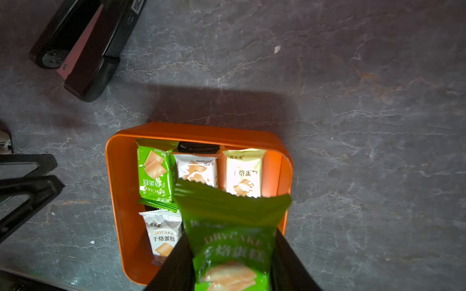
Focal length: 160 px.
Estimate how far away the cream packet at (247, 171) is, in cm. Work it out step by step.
Physical size ~ 4.2 cm
Edges: (226, 170), (261, 173)
Size in pixels = sqrt((261 - 226)**2 + (173 - 170)**2) = 35 px
Distance = focal length * physical size / size in pixels = 160 * 4.2 / 35 = 19.2 cm
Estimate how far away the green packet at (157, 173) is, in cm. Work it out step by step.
Physical size ~ 4.8 cm
Edges: (138, 172), (177, 174)
Size in pixels = sqrt((177 - 138)**2 + (174 - 172)**2) = 39 px
Distance = focal length * physical size / size in pixels = 160 * 4.8 / 39 = 19.7 cm
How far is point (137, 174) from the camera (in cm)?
20.7
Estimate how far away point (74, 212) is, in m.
0.27
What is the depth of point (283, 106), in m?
0.19
